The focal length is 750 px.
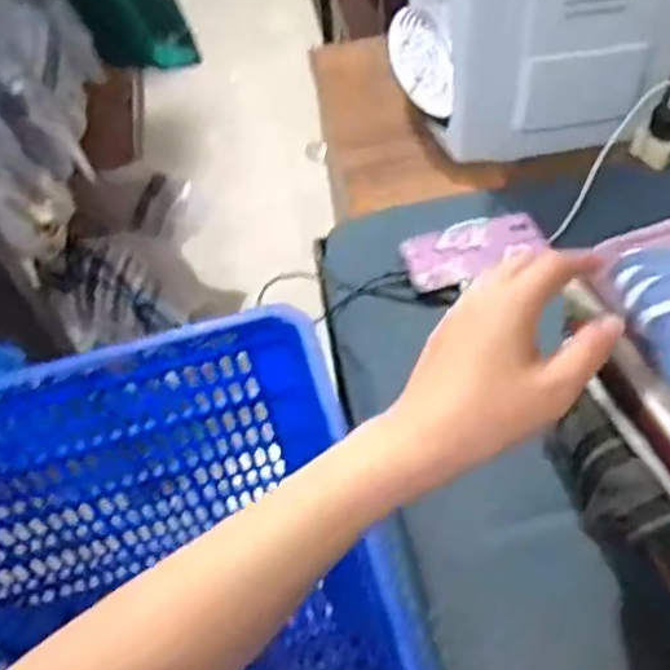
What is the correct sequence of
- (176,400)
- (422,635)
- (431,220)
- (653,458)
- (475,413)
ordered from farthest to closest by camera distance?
1. (431,220)
2. (176,400)
3. (422,635)
4. (653,458)
5. (475,413)

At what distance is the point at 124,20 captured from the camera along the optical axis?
1243mm

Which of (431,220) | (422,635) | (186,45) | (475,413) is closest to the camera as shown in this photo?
(475,413)

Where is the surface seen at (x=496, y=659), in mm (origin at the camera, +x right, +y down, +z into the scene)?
(128, 252, 593)

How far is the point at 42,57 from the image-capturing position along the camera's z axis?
1.187 metres

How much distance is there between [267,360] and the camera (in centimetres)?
70.0

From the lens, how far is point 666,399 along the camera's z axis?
434 millimetres

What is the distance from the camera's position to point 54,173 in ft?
3.839

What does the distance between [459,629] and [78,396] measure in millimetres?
374

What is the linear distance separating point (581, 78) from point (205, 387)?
56.7cm

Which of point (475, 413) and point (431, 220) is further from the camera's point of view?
point (431, 220)

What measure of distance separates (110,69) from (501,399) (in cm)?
115.6

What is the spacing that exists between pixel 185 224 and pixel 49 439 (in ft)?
3.573

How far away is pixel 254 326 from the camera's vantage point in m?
0.658

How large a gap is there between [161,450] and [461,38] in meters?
0.564

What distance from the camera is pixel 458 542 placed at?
2.138 feet

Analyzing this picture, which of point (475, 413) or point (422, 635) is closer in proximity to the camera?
point (475, 413)

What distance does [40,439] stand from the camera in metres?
0.702

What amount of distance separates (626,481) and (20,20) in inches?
43.95

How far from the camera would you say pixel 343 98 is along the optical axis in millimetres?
1102

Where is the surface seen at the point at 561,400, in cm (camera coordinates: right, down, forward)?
(11.3, 3.2, 36.3)

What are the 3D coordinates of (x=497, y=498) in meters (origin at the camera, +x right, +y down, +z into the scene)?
(0.145, 0.143, 0.659)
